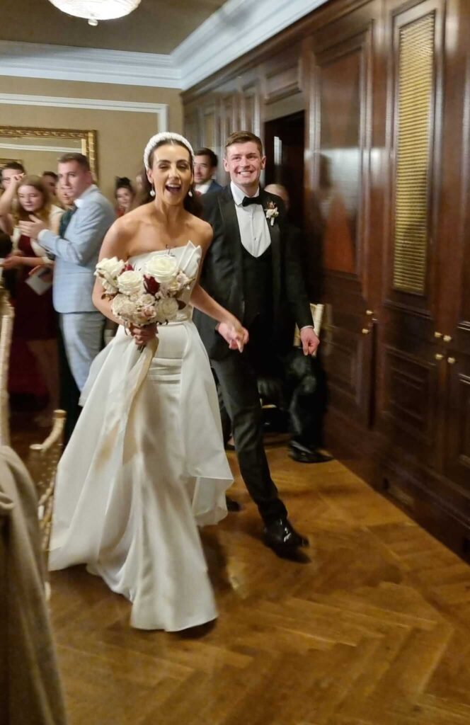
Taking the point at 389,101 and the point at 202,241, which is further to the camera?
the point at 389,101

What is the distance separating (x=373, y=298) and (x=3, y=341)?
2.09 metres

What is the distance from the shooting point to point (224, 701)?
195cm

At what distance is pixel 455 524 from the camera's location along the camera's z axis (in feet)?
9.38

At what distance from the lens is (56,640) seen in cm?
225

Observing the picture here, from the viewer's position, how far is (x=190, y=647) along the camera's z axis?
7.22 feet

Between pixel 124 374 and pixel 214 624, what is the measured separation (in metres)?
0.90

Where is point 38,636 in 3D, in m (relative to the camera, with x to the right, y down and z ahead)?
(-0.35, 0.49, 1.25)

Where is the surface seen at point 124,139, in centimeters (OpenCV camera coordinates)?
(-106, -215, 679)

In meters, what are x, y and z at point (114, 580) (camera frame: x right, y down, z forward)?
(-0.44, 0.79, 2.56)

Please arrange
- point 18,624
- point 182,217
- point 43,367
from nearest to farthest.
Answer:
point 18,624, point 182,217, point 43,367

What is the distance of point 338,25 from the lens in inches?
143

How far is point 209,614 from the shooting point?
2.32 metres

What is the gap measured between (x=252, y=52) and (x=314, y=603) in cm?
383

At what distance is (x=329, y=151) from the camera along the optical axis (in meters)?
3.85

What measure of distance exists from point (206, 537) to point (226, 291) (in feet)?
3.47

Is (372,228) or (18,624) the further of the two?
(372,228)

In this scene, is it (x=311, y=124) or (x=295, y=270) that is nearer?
(x=295, y=270)

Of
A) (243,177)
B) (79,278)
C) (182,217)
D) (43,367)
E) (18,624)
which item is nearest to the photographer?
(18,624)

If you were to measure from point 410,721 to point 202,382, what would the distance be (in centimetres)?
126

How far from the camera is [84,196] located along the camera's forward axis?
3699 mm

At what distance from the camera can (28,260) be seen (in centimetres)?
436

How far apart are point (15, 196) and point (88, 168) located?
1.01m
